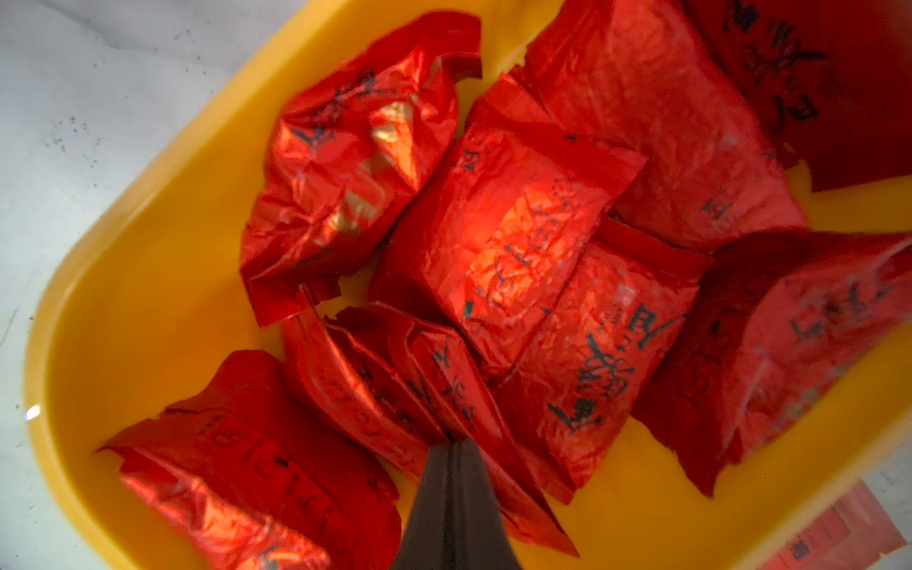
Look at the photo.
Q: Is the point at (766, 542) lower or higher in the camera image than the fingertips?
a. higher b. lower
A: b
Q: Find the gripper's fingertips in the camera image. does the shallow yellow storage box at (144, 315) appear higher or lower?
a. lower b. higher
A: b
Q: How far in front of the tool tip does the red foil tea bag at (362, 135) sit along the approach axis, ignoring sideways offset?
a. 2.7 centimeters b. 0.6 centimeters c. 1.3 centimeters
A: a
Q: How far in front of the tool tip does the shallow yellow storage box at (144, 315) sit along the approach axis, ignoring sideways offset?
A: 0.8 centimeters
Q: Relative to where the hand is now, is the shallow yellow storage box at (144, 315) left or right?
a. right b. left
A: b
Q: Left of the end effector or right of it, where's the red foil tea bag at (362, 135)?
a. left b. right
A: a
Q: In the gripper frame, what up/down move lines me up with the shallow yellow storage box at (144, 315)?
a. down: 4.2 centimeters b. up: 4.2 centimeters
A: b
